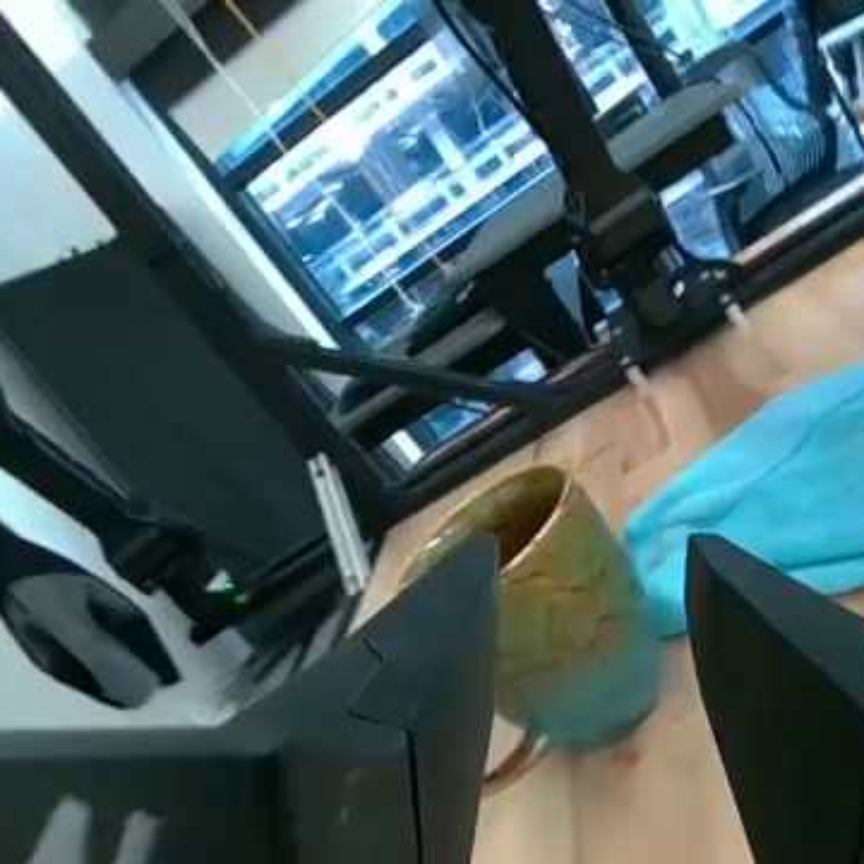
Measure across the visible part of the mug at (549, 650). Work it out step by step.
Real span ≈ 13.2 cm
Edge pixels: (484, 492), (589, 744)
Apparent span = sqrt((589 - 484)^2 + (744 - 492)^2) = 273 px
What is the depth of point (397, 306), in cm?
376.4
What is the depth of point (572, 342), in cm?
114.5
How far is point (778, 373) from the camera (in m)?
0.598
